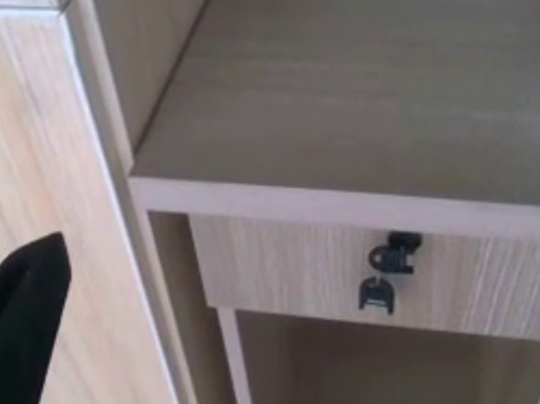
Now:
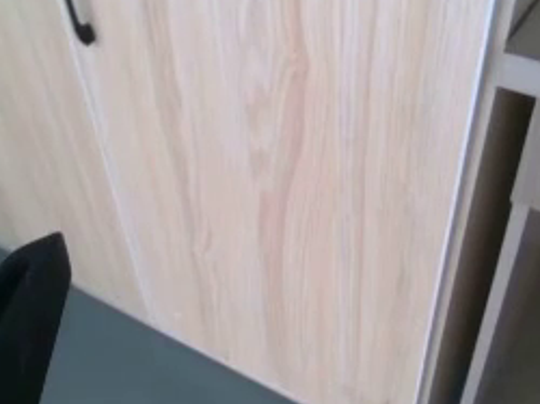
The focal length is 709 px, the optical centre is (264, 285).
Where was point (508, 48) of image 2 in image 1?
[135, 170]
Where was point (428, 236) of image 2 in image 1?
[144, 356]
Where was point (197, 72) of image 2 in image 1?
out of view
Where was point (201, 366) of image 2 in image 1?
out of view
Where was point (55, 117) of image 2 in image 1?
out of view
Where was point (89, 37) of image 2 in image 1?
out of view
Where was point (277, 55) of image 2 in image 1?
out of view
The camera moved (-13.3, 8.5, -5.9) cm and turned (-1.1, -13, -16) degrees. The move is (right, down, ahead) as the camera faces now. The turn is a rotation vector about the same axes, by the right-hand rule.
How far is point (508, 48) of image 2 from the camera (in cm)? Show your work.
In image 1: (135, 170)
Lens distortion: small
With the camera's turn undone = (135, 170) rotated by (1.1, 13, 16) degrees = (333, 149)
Disparity in x = 333 - 508 = -175 px
Pixels from centre = 333 - 264 = 69 px
Depth = (focal length * move right - pixels from centre * move ahead) / disparity = (709 * (-13.3) - 69 * (-5.9)) / (-175) = (-9429.7 - (-407.1)) / (-175) = -9022.6 / (-175) = 51.6 cm
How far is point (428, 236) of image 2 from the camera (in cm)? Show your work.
In image 1: (144, 356)
Lens distortion: small
With the camera's turn undone = (144, 356) rotated by (1.1, 13, 16) degrees = (291, 328)
Disparity in x = 291 - 428 = -137 px
Pixels from centre = 291 - 264 = 27 px
Depth = (focal length * move right - pixels from centre * move ahead) / disparity = (709 * (-13.3) - 27 * (-5.9)) / (-137) = (-9429.7 - (-159.3)) / (-137) = -9270.4 / (-137) = 67.7 cm
